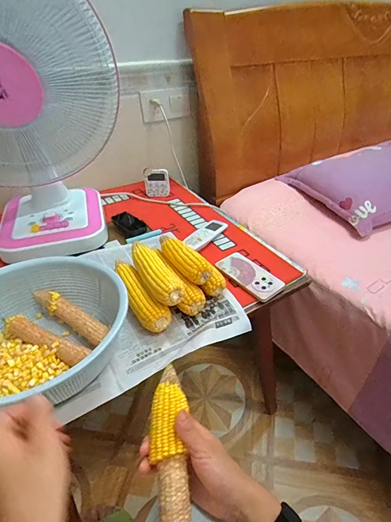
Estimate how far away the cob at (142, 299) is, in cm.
62.6
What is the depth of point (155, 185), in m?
0.98
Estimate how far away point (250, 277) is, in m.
0.71
